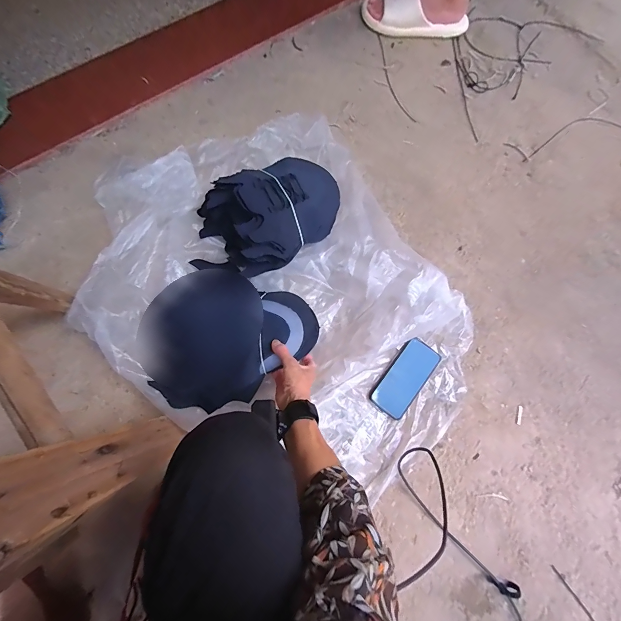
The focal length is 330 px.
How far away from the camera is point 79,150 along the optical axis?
74.0 centimetres

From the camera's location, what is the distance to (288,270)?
2.252ft

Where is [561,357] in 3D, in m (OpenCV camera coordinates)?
(0.522, 0.098, 0.687)

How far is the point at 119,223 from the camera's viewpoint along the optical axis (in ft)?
2.257

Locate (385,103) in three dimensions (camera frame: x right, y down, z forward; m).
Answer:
(0.191, -0.525, 0.836)

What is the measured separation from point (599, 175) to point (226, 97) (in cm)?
92.8

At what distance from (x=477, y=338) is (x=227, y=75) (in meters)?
0.852

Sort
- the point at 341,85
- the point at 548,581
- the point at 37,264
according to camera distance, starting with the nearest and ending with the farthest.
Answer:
the point at 548,581, the point at 37,264, the point at 341,85

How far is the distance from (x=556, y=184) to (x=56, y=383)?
46.54 inches

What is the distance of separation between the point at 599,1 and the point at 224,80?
1.120 meters

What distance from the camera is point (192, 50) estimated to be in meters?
0.894

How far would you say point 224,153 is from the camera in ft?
2.409

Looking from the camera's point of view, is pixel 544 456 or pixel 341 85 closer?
pixel 544 456

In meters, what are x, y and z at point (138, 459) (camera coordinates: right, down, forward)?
(-0.218, 0.188, 0.419)

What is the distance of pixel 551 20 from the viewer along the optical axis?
0.936 meters

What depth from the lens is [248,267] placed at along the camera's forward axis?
0.667m

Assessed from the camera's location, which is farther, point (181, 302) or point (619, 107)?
point (619, 107)

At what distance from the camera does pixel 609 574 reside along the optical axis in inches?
23.00

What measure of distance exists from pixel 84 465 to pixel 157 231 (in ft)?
1.583

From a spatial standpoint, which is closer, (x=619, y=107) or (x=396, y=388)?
(x=396, y=388)

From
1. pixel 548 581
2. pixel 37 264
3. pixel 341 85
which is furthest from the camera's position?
pixel 341 85

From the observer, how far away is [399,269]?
2.087 feet

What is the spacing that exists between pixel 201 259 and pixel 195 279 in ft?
0.160
